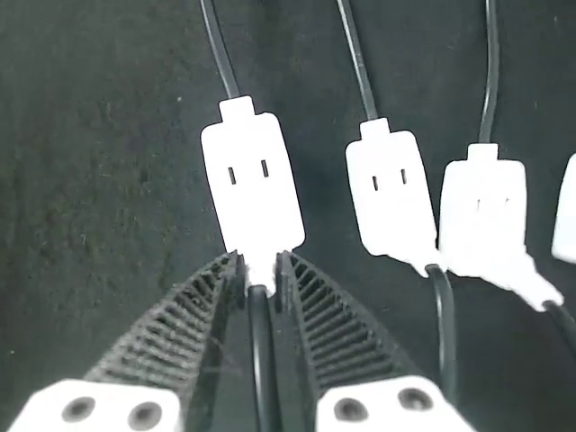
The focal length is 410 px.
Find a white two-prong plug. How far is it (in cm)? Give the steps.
Location: (262, 276)
Edge pixels: (231, 100), (275, 277)
Apparent span = sqrt((275 - 231)^2 + (277 - 100)^2) = 182 px
True span: about 6.2 cm
Distance from the camera = focal length * true span / apparent span = 410 * 6.2 / 182 = 14.0 cm
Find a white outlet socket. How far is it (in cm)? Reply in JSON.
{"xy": [253, 193], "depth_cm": 14.0}
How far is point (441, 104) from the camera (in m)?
0.187
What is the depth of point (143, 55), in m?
0.183
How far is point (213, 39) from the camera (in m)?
0.175
